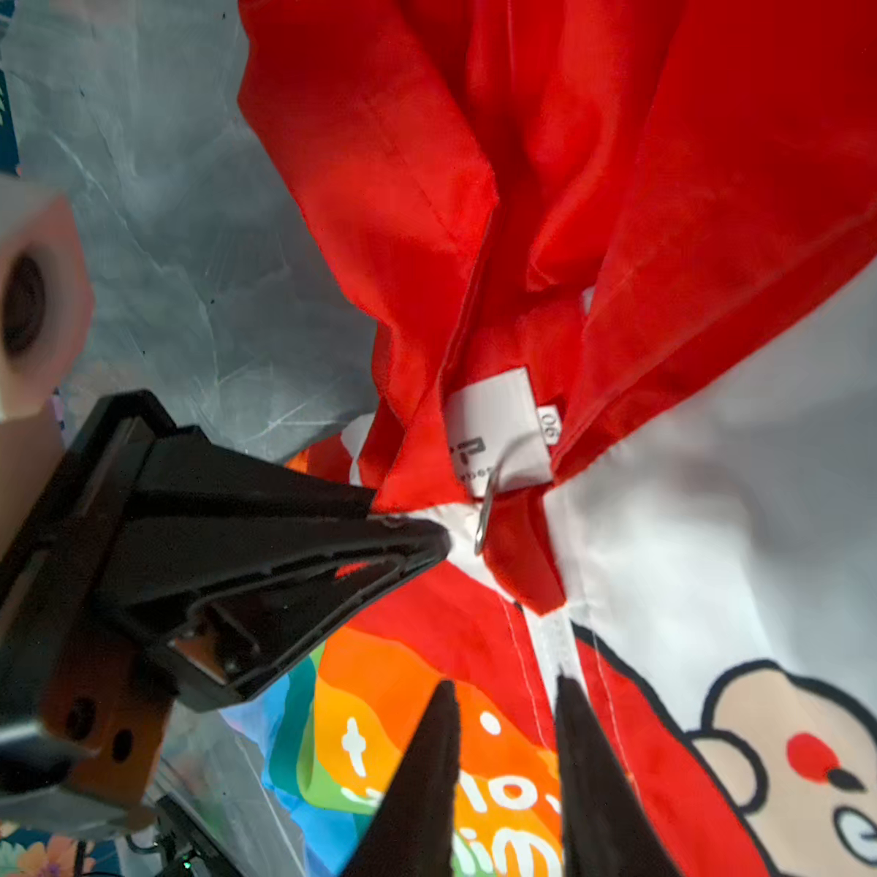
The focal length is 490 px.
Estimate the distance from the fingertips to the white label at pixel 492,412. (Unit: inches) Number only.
2.8
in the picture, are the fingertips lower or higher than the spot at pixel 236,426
lower
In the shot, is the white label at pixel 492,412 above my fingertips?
yes
